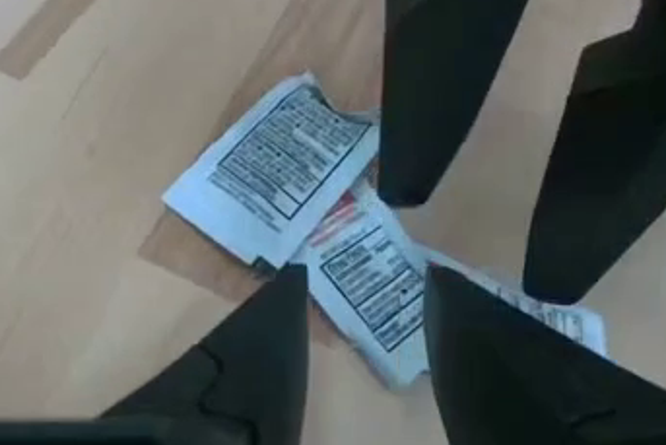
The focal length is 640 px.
Give me the fingertip distance to the white packet seen at 288,160. Report lengths in inches. Leave out the unit. Answer: 2.0
